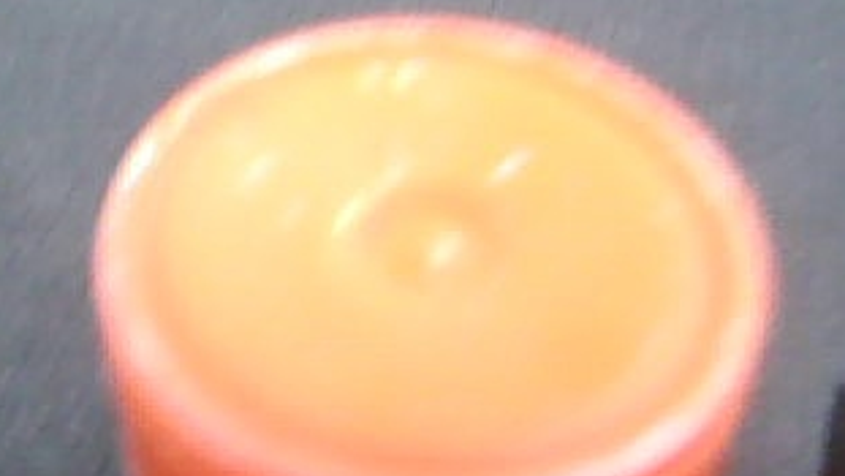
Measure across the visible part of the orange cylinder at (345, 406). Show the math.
True span ≈ 4.1 cm
Edges: (120, 406), (745, 406)
Span in pixels = 745 − 120 = 625 px
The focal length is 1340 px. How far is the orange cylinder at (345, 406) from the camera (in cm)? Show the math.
Depth = focal length × true span ÷ span in pixels = 1340 × 4.1 ÷ 625 = 8.8 cm
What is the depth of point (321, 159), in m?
0.10
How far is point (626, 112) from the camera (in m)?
0.10
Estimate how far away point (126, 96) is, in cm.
22.3
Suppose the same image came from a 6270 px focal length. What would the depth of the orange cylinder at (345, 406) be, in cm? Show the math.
Depth = focal length × true span ÷ span in pixels = 6270 × 4.1 ÷ 625 = 41.1 cm
